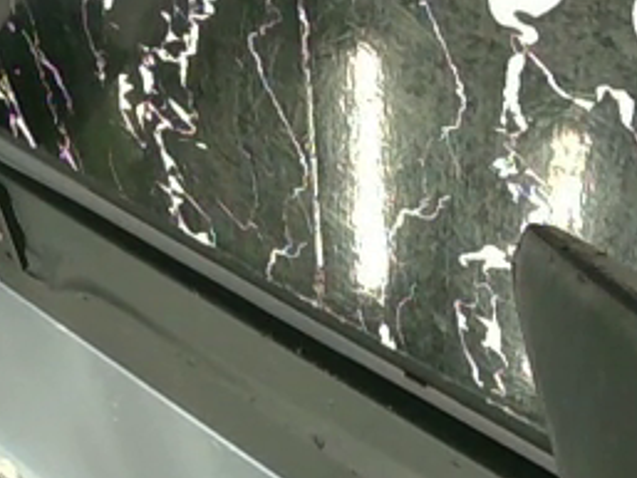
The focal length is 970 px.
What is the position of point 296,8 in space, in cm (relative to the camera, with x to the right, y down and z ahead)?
(-0.7, -7.6, 31.5)

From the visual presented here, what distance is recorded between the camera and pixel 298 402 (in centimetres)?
48.8

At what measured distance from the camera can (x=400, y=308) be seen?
0.387 metres

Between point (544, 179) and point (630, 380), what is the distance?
190mm

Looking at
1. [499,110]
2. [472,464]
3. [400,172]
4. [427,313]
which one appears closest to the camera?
[499,110]

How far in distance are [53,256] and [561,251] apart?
1.584ft

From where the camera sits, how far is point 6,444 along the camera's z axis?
95.7cm

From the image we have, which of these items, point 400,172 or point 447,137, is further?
point 400,172

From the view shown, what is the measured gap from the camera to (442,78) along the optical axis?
0.969ft

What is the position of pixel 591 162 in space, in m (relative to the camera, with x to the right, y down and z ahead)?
(0.077, -0.022, 0.281)

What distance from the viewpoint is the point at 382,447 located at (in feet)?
1.511

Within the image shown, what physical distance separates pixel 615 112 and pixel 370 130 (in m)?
0.091

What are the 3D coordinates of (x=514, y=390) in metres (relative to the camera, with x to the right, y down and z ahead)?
(0.071, 0.054, 0.373)

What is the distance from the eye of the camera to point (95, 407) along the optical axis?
0.698 meters

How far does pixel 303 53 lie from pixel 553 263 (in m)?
0.205

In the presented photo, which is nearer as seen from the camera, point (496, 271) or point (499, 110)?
point (499, 110)

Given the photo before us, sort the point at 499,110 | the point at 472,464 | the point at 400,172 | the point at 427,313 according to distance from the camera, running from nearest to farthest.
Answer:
the point at 499,110 < the point at 400,172 < the point at 427,313 < the point at 472,464

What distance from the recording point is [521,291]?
154 mm

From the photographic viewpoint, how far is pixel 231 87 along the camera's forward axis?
1.197 feet

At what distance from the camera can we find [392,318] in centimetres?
39.5

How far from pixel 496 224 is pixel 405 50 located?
6.6 cm

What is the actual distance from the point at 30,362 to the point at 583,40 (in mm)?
574
